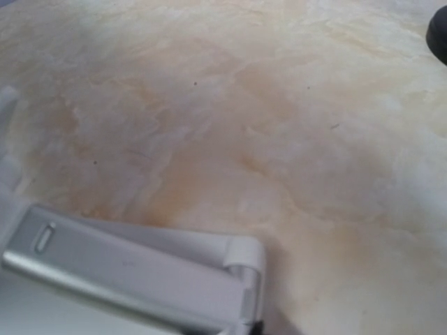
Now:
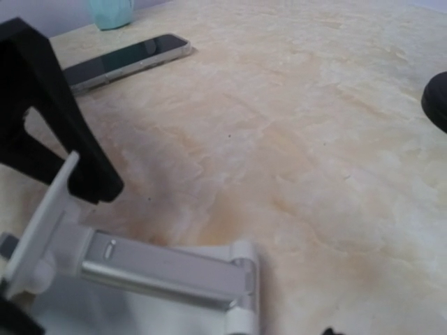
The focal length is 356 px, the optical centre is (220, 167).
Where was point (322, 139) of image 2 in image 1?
[305, 83]
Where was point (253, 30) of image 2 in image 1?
out of view
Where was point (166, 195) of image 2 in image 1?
[115, 157]
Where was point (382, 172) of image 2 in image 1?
[379, 119]
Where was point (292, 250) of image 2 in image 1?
[261, 221]
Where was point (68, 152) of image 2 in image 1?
moved
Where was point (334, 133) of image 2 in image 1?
[321, 75]
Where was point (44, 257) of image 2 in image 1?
out of view
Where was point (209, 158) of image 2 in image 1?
[169, 111]
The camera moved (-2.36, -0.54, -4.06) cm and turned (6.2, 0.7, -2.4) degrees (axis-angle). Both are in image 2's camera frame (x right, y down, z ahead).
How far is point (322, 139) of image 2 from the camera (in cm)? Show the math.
Match in image 1: (305, 83)
Lens distortion: small
With the camera's turn undone = (305, 83) rotated by (-6.2, -0.7, 2.4) degrees = (301, 126)
Shift in x = 301 − 322 = -21 px
Pixels from centre = 301 − 220 = 81 px
Depth = (focal length × move right − pixels from centre × move ahead) ÷ shift = (356 × (-2.36) − 81 × (-4.06)) ÷ (-21) = (-840.16 − (-328.86)) ÷ (-21) = -511.3 ÷ (-21) = 24.3 cm
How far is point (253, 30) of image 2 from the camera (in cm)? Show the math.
Match in image 1: out of view, so can't triangulate
Estimated depth ≈ 44.9 cm
